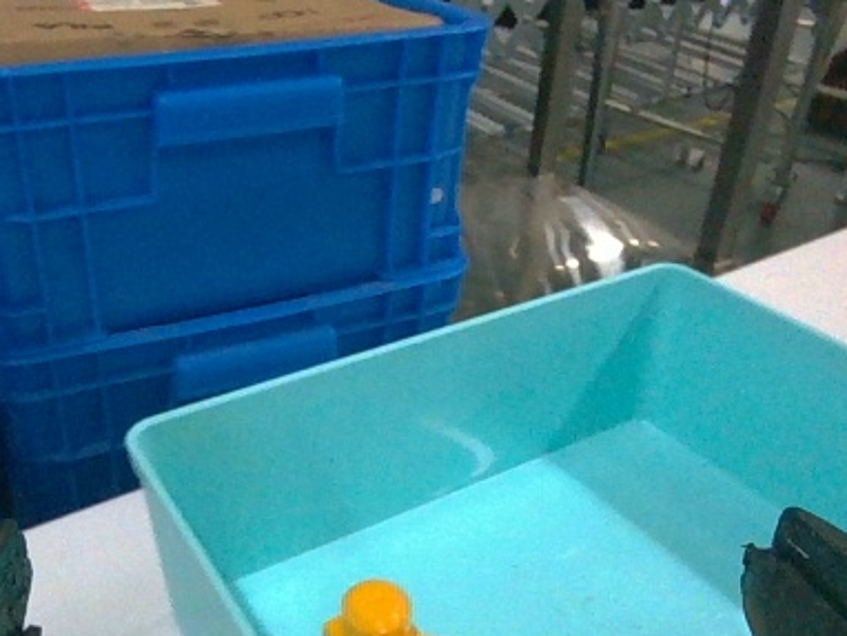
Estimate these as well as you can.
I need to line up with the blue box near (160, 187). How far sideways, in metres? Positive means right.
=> -0.092
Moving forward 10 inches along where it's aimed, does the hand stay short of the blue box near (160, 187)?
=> yes
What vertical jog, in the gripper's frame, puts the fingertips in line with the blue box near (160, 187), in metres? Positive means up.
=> -0.109
